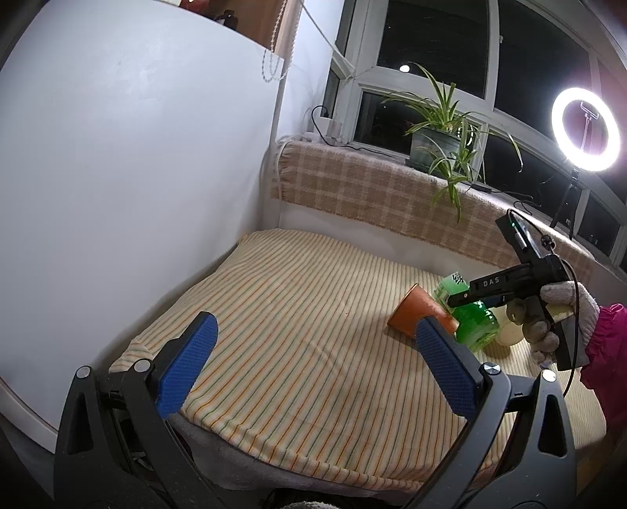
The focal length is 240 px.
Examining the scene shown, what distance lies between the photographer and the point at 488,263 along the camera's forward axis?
458mm

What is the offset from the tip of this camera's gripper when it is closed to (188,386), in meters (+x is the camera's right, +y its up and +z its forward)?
(-0.049, -0.019, -0.058)

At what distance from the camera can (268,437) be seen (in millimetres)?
167

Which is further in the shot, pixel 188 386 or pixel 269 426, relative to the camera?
pixel 269 426

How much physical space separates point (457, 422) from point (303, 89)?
744mm

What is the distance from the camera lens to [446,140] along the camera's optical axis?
19.38 inches

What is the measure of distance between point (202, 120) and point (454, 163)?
0.458 meters

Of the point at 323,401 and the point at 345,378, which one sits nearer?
the point at 323,401

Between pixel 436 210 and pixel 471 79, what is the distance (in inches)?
40.76

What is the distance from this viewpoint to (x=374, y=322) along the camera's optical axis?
333mm

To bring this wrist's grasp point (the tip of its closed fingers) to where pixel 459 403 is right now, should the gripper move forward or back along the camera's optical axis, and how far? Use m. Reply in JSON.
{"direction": "back", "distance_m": 0.069}

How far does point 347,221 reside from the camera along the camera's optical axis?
1.766 ft

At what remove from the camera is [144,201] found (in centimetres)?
24.8

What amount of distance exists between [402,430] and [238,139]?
0.504 meters

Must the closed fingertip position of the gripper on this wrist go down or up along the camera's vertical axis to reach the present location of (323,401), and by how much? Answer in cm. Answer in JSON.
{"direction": "down", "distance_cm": 12.4}

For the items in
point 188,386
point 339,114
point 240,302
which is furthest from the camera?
point 339,114

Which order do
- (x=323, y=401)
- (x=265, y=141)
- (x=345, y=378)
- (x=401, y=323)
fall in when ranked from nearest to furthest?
(x=323, y=401), (x=345, y=378), (x=401, y=323), (x=265, y=141)

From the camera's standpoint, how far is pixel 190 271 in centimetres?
38.7

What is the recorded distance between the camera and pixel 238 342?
0.261m

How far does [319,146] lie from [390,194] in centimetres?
19.8

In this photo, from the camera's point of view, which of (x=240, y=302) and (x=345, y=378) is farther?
(x=240, y=302)

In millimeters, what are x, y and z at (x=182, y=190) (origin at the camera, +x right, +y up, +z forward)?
(-195, 85, 312)

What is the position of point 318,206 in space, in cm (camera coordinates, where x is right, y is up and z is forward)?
(0.9, 9.3, 54.5)

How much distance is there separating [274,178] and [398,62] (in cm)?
103.4

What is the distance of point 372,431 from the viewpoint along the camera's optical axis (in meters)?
0.184

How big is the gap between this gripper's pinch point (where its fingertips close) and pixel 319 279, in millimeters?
277

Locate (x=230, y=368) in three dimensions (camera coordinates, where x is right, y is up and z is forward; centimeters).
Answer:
(-9.1, -13.1, 22.7)
